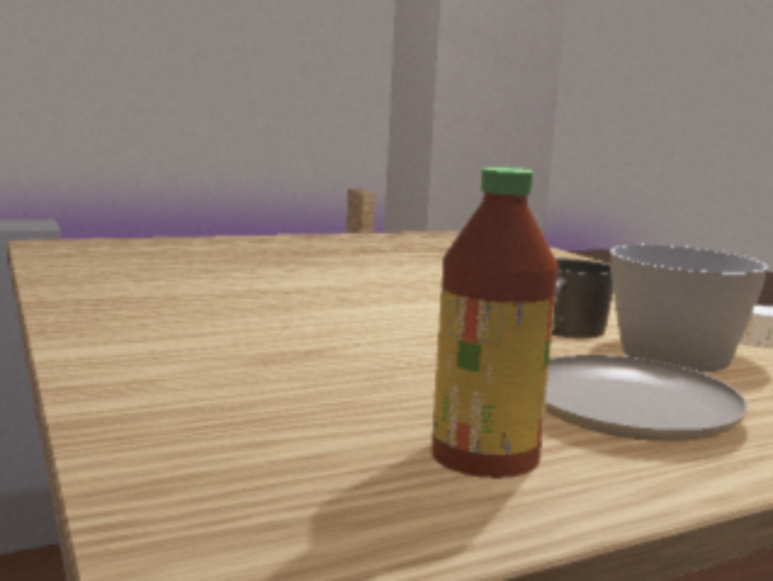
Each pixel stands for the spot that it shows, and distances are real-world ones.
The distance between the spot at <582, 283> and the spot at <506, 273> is 0.340 m.
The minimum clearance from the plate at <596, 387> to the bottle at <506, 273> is 0.031 m.
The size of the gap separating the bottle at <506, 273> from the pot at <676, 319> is 0.208 m.
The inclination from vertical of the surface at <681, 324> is 13 deg.
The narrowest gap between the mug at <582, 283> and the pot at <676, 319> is 0.011 m.
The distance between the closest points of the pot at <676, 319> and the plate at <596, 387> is 0.036 m.
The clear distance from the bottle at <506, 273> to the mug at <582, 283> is 0.236 m.
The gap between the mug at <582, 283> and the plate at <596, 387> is 0.091 m.
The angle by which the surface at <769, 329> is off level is 89 deg.
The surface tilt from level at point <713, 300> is 80 deg.
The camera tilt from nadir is 77 deg.
